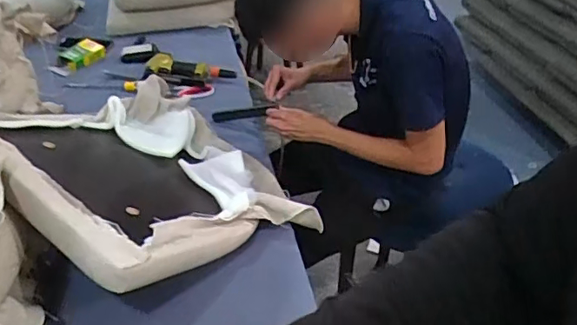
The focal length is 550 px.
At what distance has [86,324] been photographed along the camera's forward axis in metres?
0.863

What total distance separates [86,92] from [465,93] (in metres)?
1.018

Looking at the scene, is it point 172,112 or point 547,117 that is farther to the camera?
point 547,117

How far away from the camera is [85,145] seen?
1024mm

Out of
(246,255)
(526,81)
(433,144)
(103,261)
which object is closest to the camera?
(103,261)

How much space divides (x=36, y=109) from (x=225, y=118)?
43.1 cm

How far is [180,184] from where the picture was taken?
3.354 ft

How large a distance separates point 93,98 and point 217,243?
81.7 centimetres

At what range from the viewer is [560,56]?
2.151 m

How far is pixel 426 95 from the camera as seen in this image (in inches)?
53.74

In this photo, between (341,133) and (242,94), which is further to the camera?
(242,94)

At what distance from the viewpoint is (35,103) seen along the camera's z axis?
125.1 cm

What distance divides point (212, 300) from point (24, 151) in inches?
15.75

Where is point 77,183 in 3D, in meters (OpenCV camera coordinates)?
(-0.381, 0.038, 0.988)

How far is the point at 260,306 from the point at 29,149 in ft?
1.567

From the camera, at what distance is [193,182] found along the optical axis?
1026mm

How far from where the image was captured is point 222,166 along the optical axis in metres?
1.051

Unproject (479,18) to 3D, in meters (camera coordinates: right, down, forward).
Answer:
(0.774, -0.584, 2.293)

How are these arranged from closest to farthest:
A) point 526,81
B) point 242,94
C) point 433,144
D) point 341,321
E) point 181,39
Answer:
point 341,321 → point 433,144 → point 242,94 → point 181,39 → point 526,81

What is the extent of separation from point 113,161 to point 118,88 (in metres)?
0.581

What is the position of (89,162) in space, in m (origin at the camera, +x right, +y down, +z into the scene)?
(-0.366, 0.001, 1.008)

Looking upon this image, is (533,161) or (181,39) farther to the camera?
(533,161)

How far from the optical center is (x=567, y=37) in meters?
2.179
